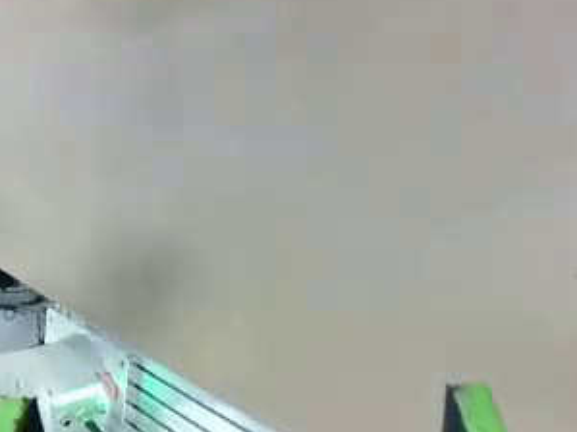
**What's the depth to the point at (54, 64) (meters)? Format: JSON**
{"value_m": 0.766}

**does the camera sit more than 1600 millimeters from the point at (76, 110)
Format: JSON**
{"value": false}

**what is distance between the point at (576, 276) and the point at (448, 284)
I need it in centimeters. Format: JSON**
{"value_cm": 8.5}

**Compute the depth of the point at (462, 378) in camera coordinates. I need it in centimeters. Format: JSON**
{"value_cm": 41.8}

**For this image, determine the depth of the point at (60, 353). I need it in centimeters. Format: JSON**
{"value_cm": 94.0}

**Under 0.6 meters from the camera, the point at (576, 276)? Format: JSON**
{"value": true}

